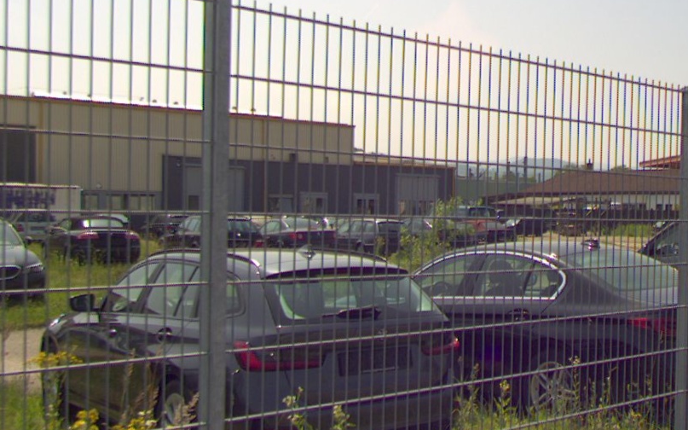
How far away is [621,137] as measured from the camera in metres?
3.60

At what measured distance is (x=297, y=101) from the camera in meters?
2.65

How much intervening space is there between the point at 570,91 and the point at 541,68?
151 mm

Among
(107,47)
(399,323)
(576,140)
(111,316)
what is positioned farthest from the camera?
(111,316)

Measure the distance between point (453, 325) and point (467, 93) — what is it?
287cm

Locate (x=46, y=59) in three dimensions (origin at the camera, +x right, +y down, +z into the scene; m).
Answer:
(-0.75, -0.38, 2.27)

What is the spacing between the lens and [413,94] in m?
2.94

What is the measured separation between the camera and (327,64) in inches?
112

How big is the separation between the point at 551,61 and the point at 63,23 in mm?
1834

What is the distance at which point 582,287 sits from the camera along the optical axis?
3431 millimetres

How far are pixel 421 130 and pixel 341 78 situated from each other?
403 mm

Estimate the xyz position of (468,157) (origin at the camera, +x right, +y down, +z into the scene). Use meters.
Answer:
(0.49, -0.21, 3.23)

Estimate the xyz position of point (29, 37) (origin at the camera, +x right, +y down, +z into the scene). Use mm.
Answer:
(-777, -428, 2231)

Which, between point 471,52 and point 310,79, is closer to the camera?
point 310,79

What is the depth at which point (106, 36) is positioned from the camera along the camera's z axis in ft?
7.84

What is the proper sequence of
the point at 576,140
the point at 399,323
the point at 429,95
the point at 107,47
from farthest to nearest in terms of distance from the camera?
the point at 399,323 → the point at 576,140 → the point at 429,95 → the point at 107,47

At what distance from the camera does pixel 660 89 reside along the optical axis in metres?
3.70

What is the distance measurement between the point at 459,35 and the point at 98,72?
1279mm

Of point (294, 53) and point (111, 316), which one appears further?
point (111, 316)

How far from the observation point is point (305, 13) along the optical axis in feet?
8.87

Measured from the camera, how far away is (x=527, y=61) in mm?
3217

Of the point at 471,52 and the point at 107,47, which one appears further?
the point at 471,52

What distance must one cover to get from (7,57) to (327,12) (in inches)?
37.1
